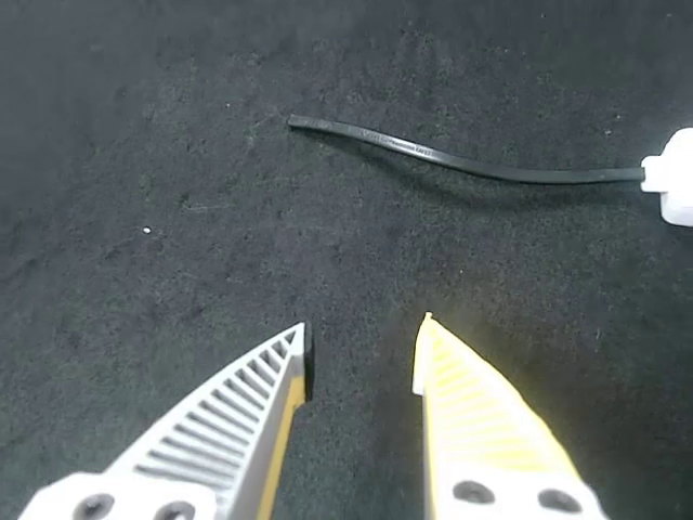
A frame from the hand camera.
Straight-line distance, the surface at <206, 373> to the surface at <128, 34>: 154 mm.
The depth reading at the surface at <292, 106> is 198 mm.
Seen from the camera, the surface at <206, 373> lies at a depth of 171 mm.
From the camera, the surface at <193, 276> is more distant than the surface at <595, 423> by 30 mm.
